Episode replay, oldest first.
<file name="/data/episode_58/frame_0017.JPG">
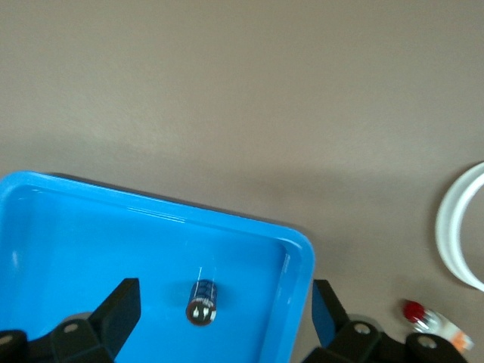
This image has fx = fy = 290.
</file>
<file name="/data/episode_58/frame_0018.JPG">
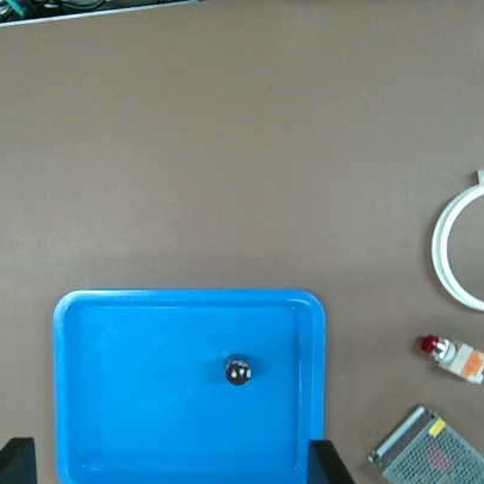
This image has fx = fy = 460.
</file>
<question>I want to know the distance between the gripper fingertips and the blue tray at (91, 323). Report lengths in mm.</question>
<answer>~449 millimeters.</answer>
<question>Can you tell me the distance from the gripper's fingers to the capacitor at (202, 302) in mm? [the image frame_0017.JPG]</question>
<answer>~136 millimeters.</answer>
